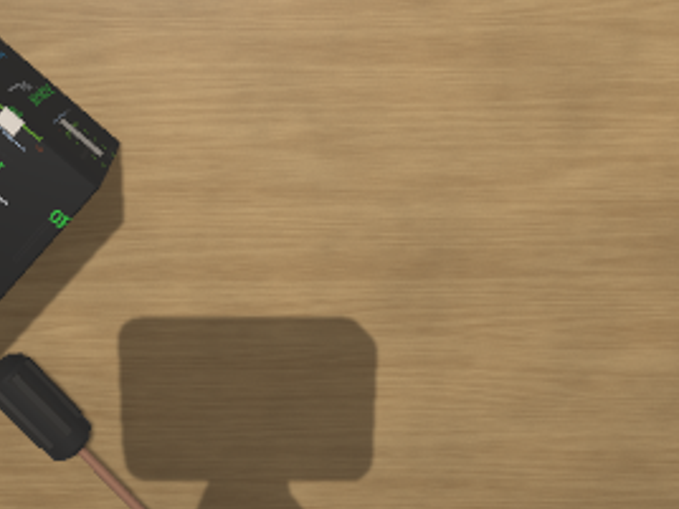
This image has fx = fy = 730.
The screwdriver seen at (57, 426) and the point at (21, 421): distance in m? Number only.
0.014
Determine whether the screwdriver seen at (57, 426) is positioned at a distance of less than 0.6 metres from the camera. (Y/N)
Y
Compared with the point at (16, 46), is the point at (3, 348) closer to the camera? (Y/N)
N
